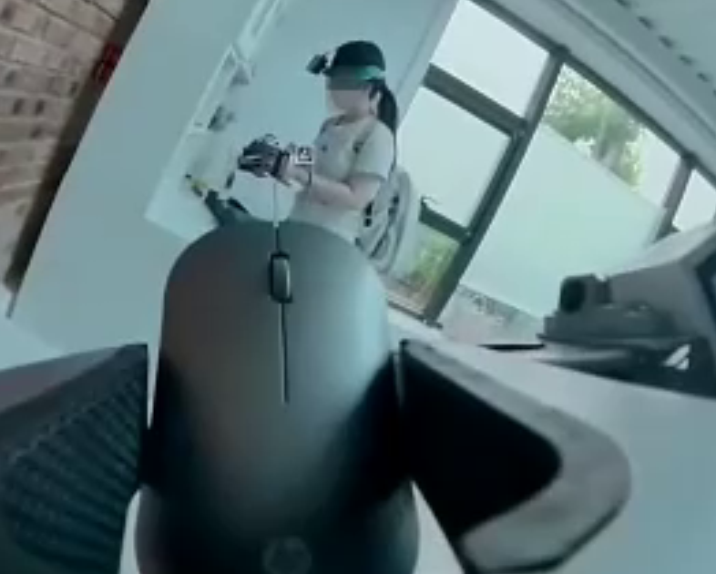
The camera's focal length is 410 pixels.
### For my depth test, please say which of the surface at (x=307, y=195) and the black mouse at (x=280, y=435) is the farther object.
the surface at (x=307, y=195)

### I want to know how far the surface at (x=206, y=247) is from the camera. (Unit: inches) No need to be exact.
5 in

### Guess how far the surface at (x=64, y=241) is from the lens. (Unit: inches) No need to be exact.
37 in

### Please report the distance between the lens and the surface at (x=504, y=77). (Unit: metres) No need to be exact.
2.60 m

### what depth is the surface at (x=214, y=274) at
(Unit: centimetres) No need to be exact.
11 cm

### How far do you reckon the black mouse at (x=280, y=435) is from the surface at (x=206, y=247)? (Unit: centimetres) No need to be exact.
6 cm

